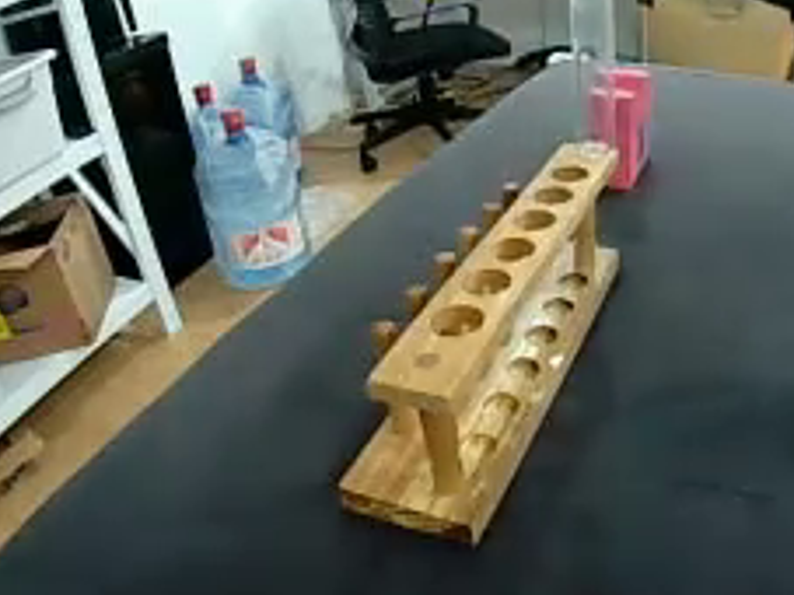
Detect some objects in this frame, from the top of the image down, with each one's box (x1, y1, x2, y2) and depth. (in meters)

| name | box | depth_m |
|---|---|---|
| large blue water bottle | [234, 56, 301, 168] | 2.239 |
| large blue water bottle | [199, 108, 308, 290] | 1.808 |
| wooden test tube rack | [339, 144, 619, 546] | 0.285 |

